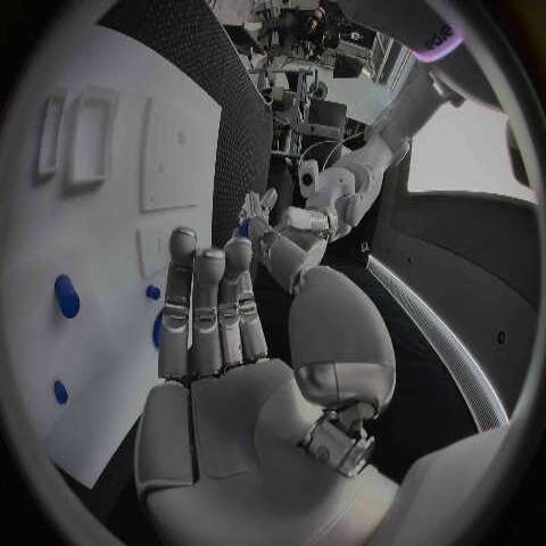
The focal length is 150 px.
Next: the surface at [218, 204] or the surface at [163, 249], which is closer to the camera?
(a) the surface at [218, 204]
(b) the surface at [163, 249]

b

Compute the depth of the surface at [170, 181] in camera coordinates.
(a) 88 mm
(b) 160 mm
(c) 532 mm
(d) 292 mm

b

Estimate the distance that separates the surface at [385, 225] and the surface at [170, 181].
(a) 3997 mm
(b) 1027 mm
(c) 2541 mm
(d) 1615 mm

c

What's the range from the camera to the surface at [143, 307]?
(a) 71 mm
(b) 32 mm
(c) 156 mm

c

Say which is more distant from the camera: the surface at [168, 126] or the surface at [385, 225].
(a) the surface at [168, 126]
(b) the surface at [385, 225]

b

